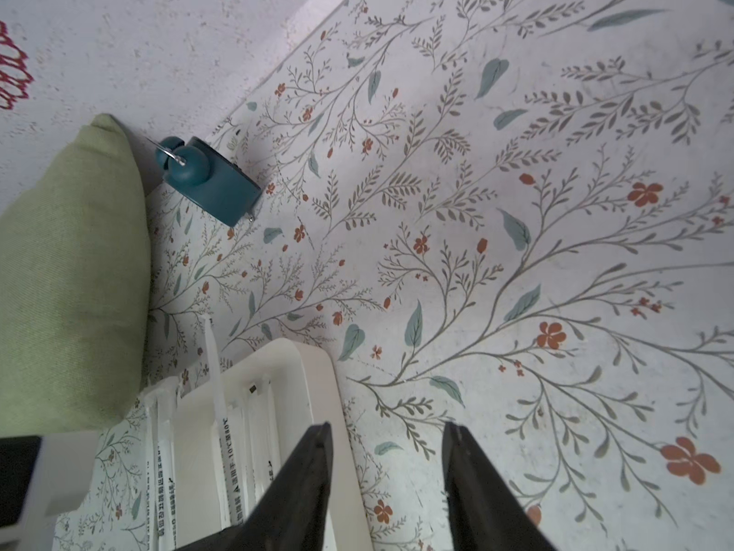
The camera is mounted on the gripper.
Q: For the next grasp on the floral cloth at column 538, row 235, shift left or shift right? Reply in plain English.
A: Easy: right.
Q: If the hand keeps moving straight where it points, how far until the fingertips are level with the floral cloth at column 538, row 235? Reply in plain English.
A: Approximately 127 mm.
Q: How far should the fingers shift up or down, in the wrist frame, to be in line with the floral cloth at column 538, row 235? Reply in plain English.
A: 17 mm up in the wrist view.
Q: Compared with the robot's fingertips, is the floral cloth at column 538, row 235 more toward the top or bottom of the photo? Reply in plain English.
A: The floral cloth at column 538, row 235 is nearer the top of the photo than the robot's fingertips.
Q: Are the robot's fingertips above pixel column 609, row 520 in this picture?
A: Yes.
